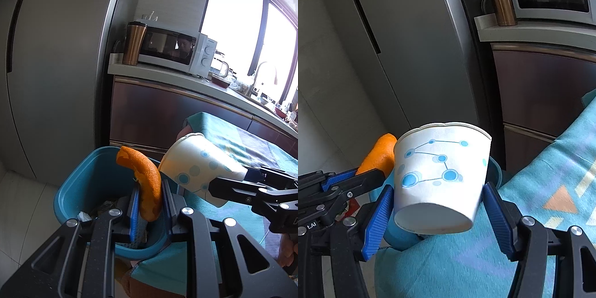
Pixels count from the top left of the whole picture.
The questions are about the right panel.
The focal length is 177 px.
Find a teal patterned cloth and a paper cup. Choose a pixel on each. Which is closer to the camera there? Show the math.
Teal patterned cloth: pixel (566, 189), depth ≈ 13.5 cm
Paper cup: pixel (441, 174), depth ≈ 10.4 cm
Compare the depths: 10.4 < 13.5
Closer to the camera: paper cup
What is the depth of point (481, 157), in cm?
12.2
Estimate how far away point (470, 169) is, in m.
0.111
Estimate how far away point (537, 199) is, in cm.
14.1
